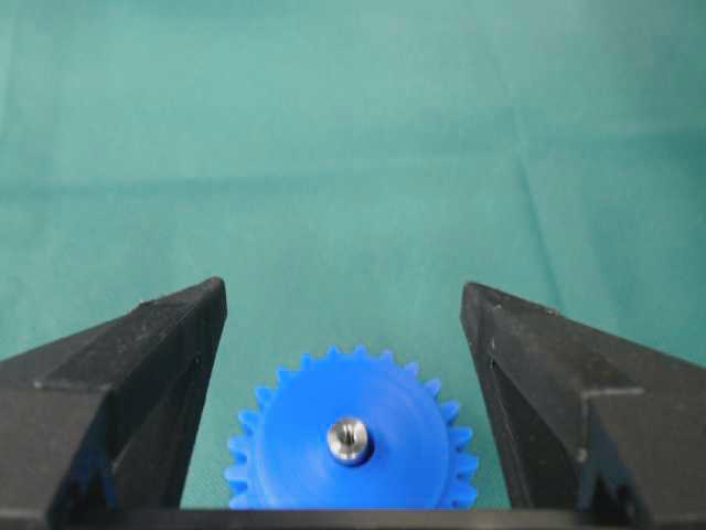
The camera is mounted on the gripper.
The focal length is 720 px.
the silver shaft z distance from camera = 21 cm.
